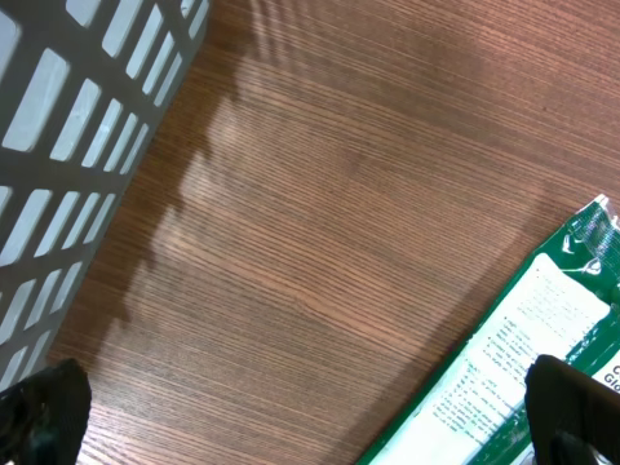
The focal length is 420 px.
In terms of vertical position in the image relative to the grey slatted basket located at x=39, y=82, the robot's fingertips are further down.
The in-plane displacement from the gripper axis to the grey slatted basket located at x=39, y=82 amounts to 66 mm left and 61 mm up.
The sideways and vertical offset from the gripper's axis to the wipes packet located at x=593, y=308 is 170 mm right and 76 mm down.
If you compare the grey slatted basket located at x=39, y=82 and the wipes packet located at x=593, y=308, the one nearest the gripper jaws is the grey slatted basket.
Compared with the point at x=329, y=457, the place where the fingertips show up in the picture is higher.
